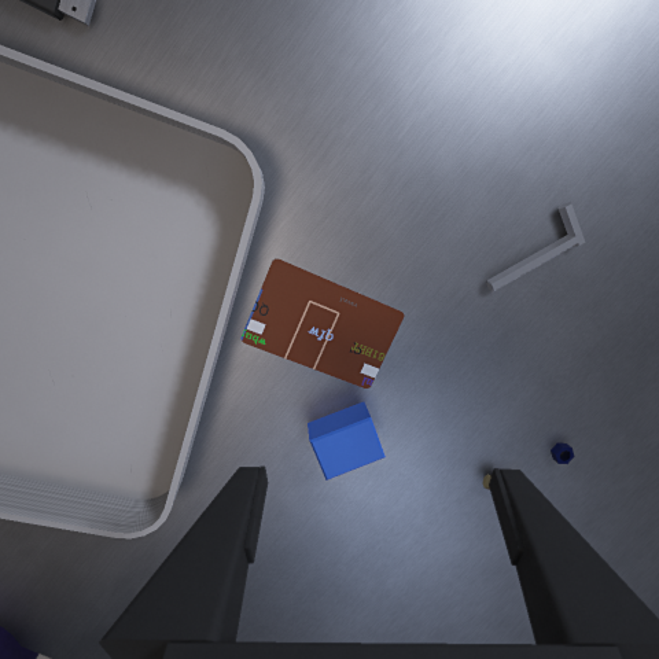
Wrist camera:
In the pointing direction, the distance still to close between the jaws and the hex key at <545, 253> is 16 centimeters.
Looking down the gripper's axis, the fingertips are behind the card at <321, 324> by 13 centimeters.
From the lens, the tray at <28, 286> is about 23 centimeters away.
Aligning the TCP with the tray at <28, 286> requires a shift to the left.
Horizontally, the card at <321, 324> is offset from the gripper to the left.
